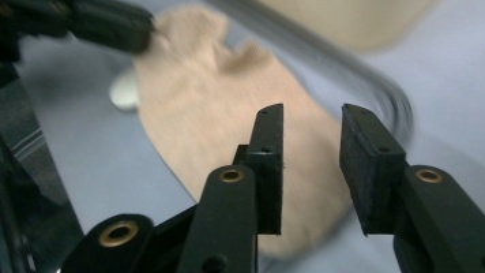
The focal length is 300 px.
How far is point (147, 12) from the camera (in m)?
0.189
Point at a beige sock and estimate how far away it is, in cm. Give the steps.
Position in the image: (225, 101)
Opposite edges: (184, 184), (292, 75)
Size in the image = √((292 - 184)² + (184 - 75)²) = 153 px
Real size ≈ 8.3 cm
Distance = focal length · real size / size in the image = 300 · 8.3 / 153 = 16.3 cm
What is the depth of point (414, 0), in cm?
15.9
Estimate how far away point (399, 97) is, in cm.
15.3
